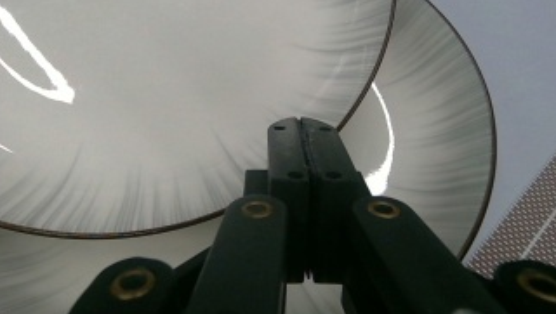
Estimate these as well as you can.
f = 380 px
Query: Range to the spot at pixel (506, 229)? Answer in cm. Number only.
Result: 14.6
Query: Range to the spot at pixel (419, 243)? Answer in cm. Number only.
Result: 6.2
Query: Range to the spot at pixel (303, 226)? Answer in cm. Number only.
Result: 7.9
